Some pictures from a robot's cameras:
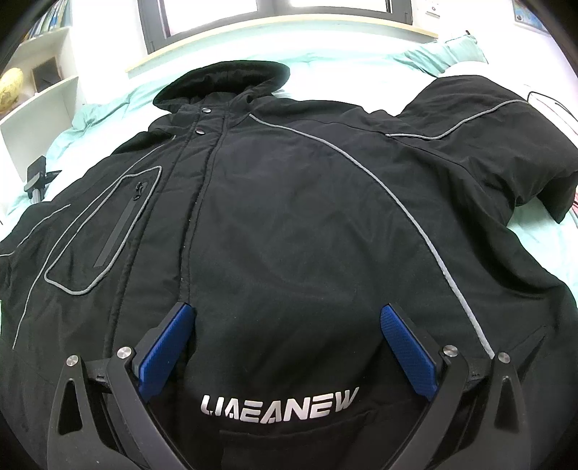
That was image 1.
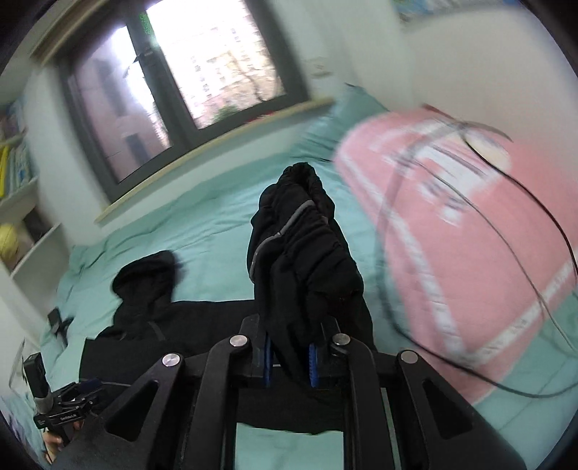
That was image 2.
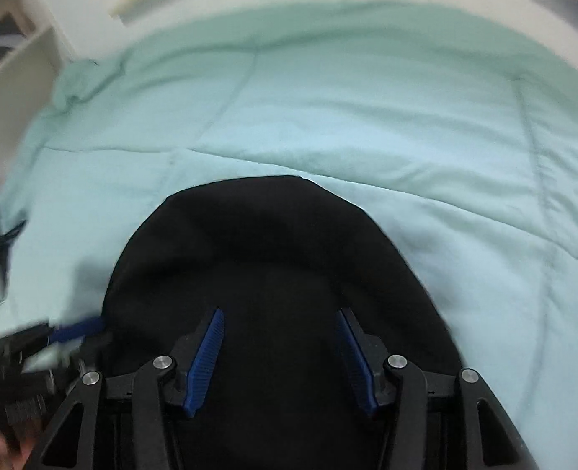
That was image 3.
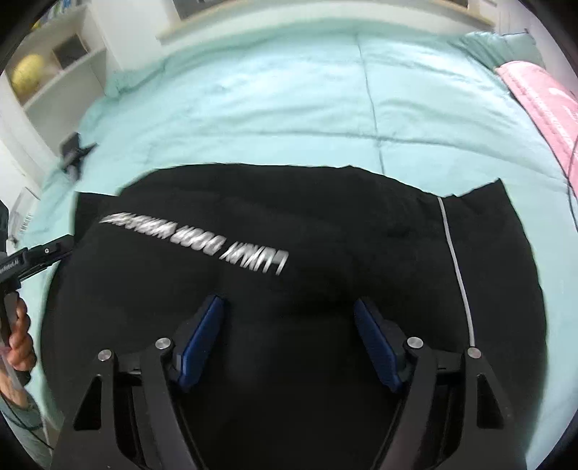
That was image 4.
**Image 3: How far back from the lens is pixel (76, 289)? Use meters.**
~0.224 m

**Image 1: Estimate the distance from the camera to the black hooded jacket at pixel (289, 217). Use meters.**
~0.133 m

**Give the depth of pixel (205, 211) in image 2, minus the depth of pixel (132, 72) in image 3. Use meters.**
0.378 m

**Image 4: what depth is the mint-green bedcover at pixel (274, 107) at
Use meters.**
~0.316 m

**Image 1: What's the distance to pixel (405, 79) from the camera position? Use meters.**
~0.444 m

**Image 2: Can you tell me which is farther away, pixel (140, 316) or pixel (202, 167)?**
pixel (202, 167)

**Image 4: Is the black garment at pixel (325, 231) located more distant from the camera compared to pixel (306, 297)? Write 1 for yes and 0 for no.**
1

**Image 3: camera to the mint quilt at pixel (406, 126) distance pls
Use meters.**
~0.230 m

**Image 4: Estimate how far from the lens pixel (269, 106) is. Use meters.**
~0.322 m

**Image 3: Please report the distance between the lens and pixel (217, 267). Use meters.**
~0.187 m

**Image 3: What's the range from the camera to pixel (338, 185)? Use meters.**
~0.216 m

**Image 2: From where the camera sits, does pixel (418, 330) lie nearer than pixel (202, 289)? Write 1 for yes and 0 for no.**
1

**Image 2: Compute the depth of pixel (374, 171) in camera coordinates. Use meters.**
~0.443 m

